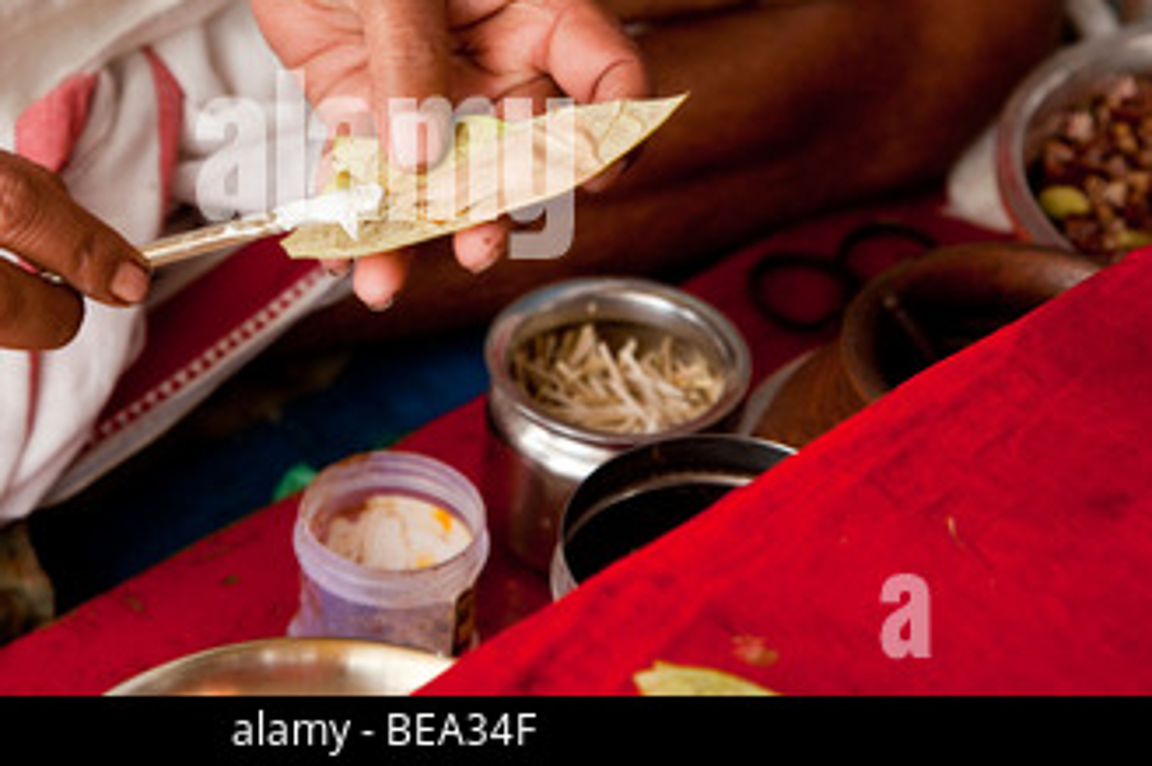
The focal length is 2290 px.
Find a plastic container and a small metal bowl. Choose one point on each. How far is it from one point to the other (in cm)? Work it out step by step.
Plastic container: pixel (397, 585), depth ≈ 84.5 cm
Small metal bowl: pixel (561, 445), depth ≈ 89.8 cm
Offset in the image plane ≈ 8.0 cm
Depth offset = 89.8 - 84.5 = 5.3 cm
Straight-line distance = √(offset in the image plane² + depth offset²) = √(8.0² + 5.3²) = 9.6 cm
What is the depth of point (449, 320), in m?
1.105
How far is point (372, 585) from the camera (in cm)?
84.7
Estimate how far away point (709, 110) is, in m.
1.059
